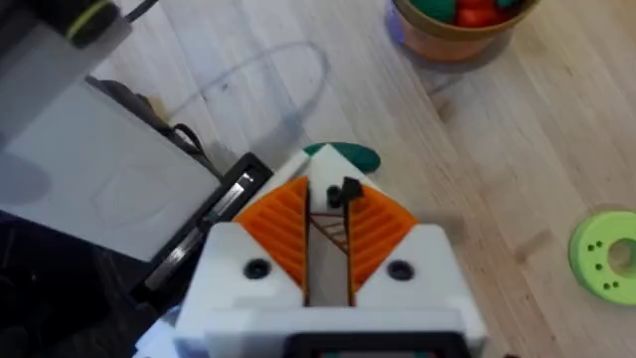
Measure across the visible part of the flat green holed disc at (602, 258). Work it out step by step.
True size ≈ 8.3 cm
Edges: (602, 212), (602, 298)
Apparent size = 298 - 212 = 86 px
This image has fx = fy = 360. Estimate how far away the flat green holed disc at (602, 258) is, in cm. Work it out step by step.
Distance from the camera = focal length × true size / apparent size = 360 × 8.3 / 86 = 34.7 cm
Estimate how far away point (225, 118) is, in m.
0.414
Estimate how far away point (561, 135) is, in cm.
38.5
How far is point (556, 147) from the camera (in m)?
0.384
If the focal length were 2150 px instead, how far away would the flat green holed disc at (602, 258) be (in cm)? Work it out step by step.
Distance from the camera = focal length × true size / apparent size = 2150 × 8.3 / 86 = 207.5 cm
